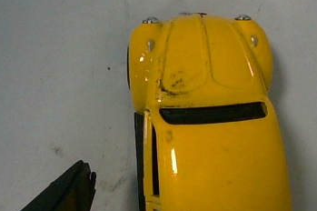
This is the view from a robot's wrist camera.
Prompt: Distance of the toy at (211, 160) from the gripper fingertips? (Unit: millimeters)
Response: 6 mm.

